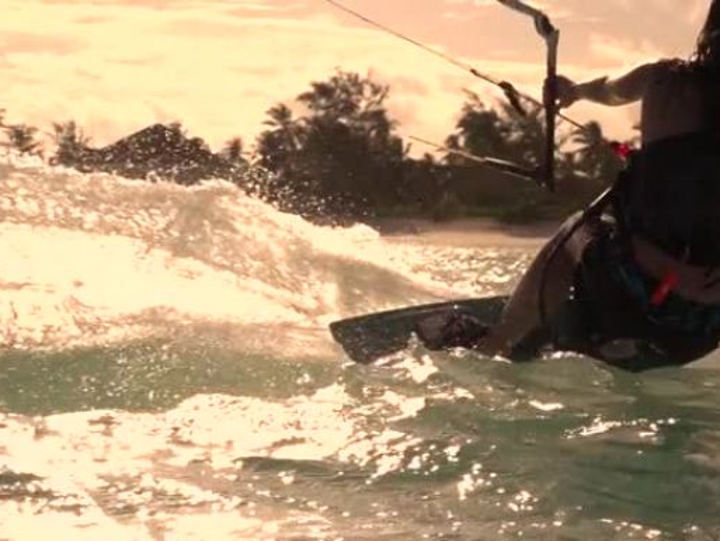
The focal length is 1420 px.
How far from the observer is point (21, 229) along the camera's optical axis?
492 inches

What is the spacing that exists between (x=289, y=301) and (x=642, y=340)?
4.81m

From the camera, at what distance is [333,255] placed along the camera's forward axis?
1344 centimetres

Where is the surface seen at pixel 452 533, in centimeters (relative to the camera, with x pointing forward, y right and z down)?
(496, 32, 92)

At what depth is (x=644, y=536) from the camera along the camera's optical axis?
5011mm

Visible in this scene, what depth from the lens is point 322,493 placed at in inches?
212

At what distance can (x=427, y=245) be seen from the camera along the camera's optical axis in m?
35.0

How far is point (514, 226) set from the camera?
4130 centimetres

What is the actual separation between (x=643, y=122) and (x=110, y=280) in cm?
544

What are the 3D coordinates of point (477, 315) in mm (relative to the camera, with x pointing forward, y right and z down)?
(9134, 757, 288)

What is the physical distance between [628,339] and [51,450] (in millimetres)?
2846

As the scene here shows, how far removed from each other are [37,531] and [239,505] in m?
0.80

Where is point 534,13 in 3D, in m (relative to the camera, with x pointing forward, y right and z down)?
(7.45, 0.91, -1.34)

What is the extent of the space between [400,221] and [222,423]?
37816 millimetres

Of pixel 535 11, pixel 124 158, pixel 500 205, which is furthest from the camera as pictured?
pixel 500 205

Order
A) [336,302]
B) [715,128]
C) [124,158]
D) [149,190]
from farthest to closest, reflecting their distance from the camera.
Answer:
[124,158]
[149,190]
[336,302]
[715,128]

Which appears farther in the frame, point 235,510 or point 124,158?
point 124,158

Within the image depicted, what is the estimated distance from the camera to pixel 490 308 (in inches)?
365

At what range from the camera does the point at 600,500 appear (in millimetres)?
5458

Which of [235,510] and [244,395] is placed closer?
[235,510]

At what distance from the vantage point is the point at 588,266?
22.5 feet

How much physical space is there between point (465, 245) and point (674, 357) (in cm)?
2823

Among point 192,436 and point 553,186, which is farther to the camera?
point 553,186
